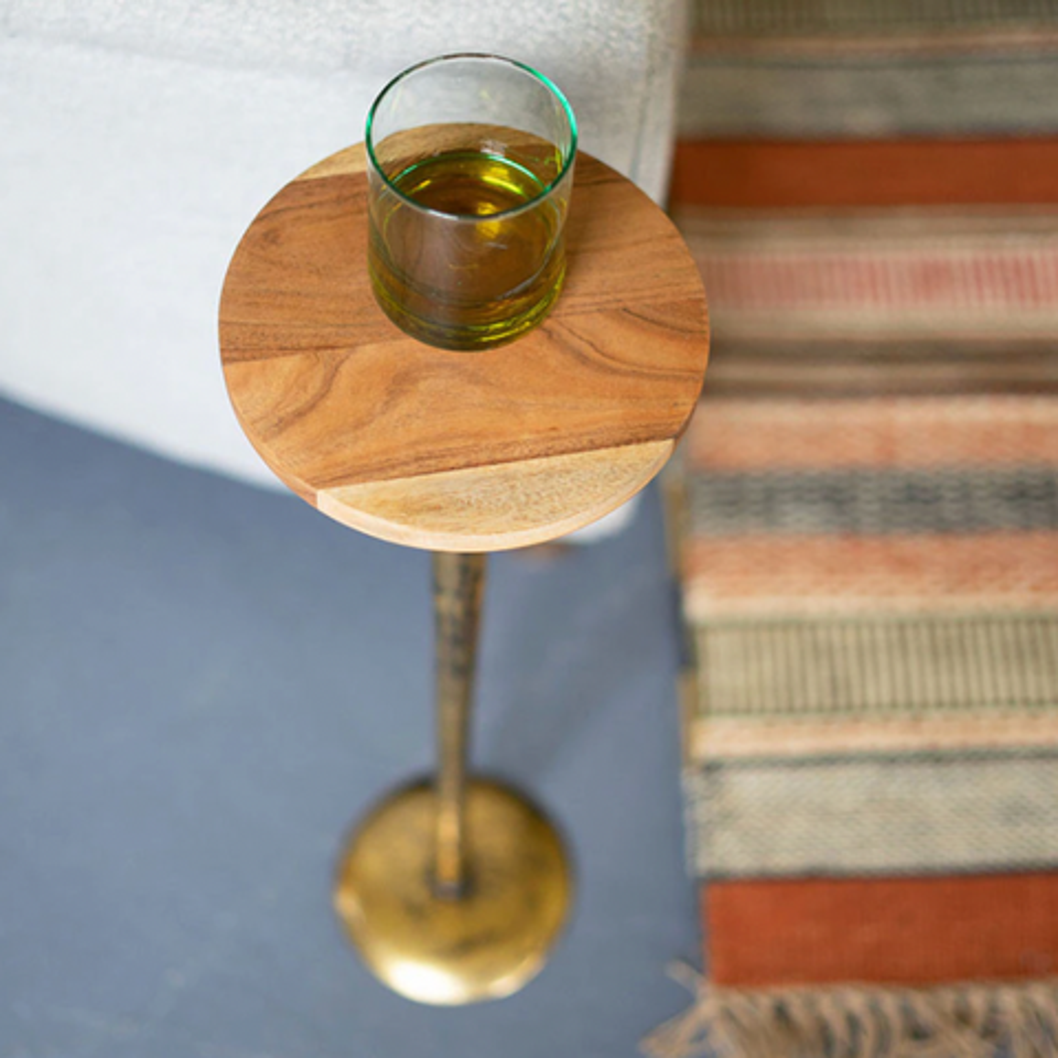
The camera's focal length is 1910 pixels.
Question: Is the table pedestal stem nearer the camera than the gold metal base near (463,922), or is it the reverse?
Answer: That would be the table pedestal stem.

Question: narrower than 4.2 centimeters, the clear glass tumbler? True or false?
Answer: false

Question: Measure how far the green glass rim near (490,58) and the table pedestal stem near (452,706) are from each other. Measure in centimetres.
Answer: approx 40.0 centimeters

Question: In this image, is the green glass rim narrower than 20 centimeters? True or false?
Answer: true

